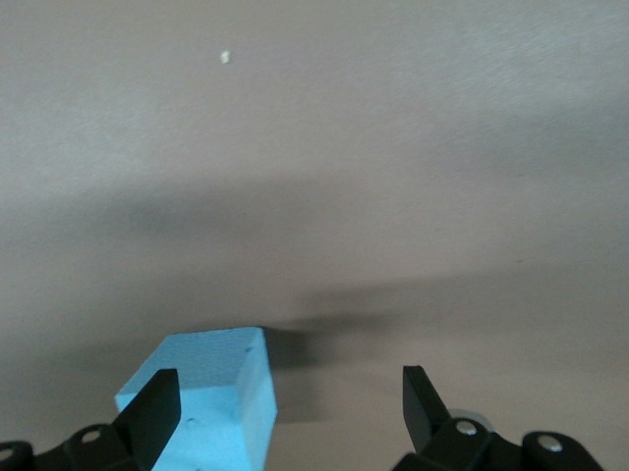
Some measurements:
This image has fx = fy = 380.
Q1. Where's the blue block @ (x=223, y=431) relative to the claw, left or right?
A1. left

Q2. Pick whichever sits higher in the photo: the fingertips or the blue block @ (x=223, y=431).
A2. the fingertips

